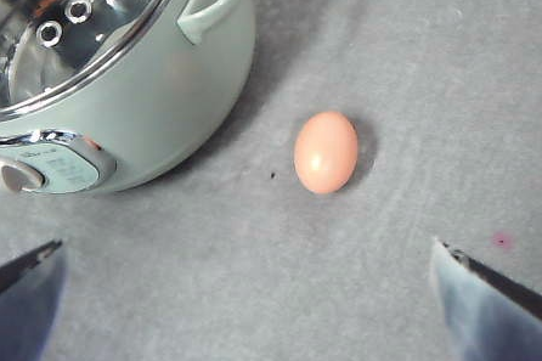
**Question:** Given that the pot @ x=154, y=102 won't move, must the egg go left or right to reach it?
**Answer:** Left

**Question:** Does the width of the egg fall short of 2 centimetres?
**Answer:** No

